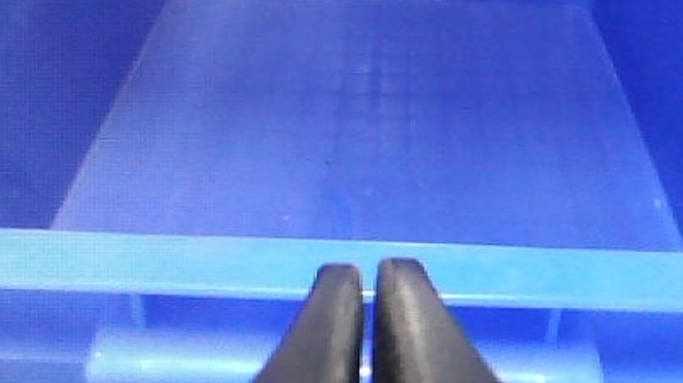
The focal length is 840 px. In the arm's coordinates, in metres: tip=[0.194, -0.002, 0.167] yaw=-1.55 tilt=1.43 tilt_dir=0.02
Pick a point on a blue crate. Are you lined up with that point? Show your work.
Blue crate: pixel (50, 256)
Spot straight below the gripper: below the image
Gap right in the image: about -0.065 m
Gap up in the image: about 0.046 m
Image right, in the arm's axes = (cos(yaw), sin(yaw)) = (cos(-1.55), sin(-1.55)) = (0.021, -1.000)
Image up, in the arm's axes = (-sin(yaw), cos(yaw)) = (1.000, 0.021)
Move = gap right * image right + gap up * image up = -0.065 * (0.021, -1.000) + 0.046 * (1.000, 0.021) = (0.045, 0.066) m
Target = tip + move = (0.194, -0.002) + (0.045, 0.066) = (0.239, 0.064) m
Length of the move = sqrt(0.045^2 + 0.066^2) = 0.080 m
Lined up (within 0.02 m)? 0.080 >= 0.02, so no
